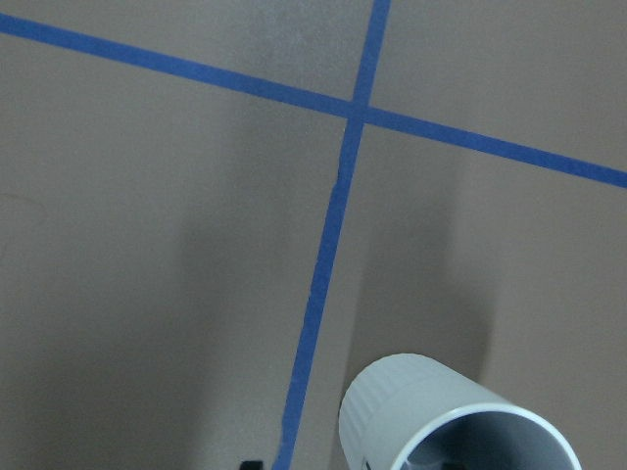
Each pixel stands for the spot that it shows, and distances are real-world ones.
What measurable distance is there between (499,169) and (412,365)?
127mm

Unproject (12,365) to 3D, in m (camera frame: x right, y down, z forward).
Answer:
(-0.156, 0.068, 0.233)

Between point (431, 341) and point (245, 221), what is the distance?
12.7cm

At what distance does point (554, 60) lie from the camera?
27.8 centimetres

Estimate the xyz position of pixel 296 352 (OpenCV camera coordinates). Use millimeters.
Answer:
(-10, 66, 252)

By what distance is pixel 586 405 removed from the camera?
0.900 feet

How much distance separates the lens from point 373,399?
223 mm

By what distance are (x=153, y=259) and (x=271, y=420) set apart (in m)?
0.109

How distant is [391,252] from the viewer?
261 millimetres

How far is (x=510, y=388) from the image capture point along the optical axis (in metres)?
0.268

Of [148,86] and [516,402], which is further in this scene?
[516,402]

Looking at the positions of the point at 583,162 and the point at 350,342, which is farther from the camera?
the point at 583,162

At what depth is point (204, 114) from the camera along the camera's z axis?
0.818ft

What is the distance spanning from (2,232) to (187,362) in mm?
117

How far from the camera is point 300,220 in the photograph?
25.5 cm

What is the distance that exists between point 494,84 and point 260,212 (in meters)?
0.160

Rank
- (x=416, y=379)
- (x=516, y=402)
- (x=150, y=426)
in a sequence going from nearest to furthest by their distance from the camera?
(x=416, y=379) → (x=150, y=426) → (x=516, y=402)

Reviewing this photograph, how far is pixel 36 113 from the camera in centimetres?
23.8

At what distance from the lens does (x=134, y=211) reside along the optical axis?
0.798 ft

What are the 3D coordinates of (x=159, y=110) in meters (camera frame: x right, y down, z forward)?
(-0.085, -0.067, 0.246)

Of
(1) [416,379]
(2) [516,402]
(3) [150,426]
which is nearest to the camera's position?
(1) [416,379]

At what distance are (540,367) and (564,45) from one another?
0.198m
